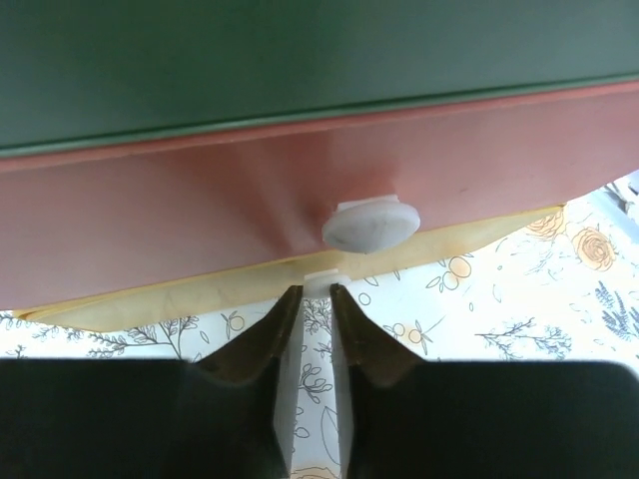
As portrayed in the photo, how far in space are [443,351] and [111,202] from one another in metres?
0.171

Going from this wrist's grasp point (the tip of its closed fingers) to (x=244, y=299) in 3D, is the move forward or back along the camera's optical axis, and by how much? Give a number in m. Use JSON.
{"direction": "forward", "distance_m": 0.032}

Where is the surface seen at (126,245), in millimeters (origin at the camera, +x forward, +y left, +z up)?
(98, 49, -1)

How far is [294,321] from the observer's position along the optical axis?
4.16 inches

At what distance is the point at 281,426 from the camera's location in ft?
0.246

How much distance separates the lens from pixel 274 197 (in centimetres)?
8.9

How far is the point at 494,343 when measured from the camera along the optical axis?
20.3 centimetres

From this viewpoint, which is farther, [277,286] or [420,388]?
[277,286]

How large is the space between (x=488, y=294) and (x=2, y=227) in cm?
20.6

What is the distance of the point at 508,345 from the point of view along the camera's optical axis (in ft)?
0.668

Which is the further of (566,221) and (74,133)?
(566,221)

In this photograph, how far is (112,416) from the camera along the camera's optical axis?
0.101 feet

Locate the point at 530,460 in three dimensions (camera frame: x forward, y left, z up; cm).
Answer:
(2.9, -1.6, -1.6)

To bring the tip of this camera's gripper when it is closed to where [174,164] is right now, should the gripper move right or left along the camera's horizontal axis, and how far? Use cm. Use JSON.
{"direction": "left", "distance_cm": 2.5}

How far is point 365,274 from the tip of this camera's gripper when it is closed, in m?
0.051

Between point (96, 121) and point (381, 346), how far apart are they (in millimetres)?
69

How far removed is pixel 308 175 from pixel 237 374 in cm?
4.2

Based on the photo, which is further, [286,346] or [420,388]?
[286,346]

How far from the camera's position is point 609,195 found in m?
0.255

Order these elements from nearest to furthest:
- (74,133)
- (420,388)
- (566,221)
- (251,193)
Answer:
(420,388), (74,133), (251,193), (566,221)

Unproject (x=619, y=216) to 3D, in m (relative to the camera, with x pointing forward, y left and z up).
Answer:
(0.246, -0.190, 0.018)

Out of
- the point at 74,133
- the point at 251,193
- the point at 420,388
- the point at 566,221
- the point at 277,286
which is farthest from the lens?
the point at 566,221

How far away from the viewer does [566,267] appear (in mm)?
223

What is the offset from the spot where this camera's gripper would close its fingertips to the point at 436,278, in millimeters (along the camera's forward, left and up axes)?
(59, -64, 0)

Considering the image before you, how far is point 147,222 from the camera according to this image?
0.088 meters

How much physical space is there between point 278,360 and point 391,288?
134mm

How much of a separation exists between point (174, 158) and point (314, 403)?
145mm
